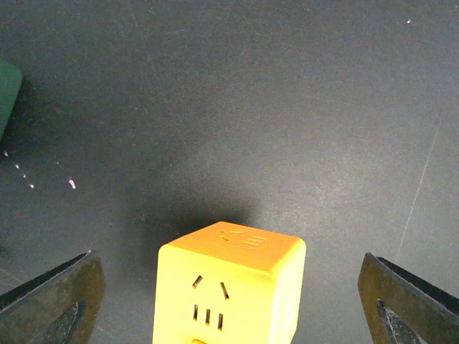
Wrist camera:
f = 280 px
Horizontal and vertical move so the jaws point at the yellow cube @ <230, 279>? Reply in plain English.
0.1cm to the left and 2.0cm down, then it's aligned.

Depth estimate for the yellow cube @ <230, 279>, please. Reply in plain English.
Roughly 11.8cm from the viewpoint.

